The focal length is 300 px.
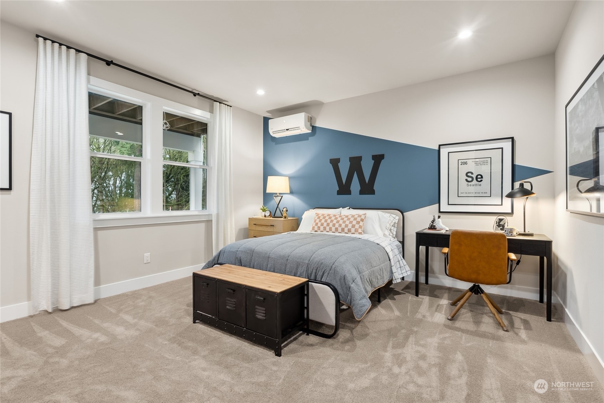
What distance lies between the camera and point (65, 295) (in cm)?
285

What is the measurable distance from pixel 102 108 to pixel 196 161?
4.43 ft

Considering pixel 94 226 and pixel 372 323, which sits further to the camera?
pixel 94 226

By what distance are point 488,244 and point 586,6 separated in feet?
5.94

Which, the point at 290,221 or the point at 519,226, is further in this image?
the point at 290,221

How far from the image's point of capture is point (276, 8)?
2.39 m

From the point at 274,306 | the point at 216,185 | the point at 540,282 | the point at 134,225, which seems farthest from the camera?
the point at 216,185

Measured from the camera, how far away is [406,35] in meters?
2.78

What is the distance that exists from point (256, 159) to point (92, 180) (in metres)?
2.56

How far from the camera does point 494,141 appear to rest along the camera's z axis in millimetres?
3432

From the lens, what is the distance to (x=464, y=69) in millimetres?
3518

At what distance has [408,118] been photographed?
401 centimetres

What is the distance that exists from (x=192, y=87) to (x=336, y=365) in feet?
12.6

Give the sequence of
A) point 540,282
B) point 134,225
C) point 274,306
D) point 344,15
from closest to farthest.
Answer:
point 274,306 < point 344,15 < point 540,282 < point 134,225

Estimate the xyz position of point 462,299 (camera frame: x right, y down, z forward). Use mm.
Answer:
(1466, 899, 2703)

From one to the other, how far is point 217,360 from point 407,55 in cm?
335

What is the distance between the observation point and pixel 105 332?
2.40 meters

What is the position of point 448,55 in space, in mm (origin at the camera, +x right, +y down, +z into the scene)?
(1572, -1562, 3172)

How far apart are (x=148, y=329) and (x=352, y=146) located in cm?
344

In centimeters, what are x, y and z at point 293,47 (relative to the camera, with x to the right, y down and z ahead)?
(-9, -156, 299)

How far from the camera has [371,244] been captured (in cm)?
312

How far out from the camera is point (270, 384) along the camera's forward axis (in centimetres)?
174

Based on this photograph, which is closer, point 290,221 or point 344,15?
point 344,15
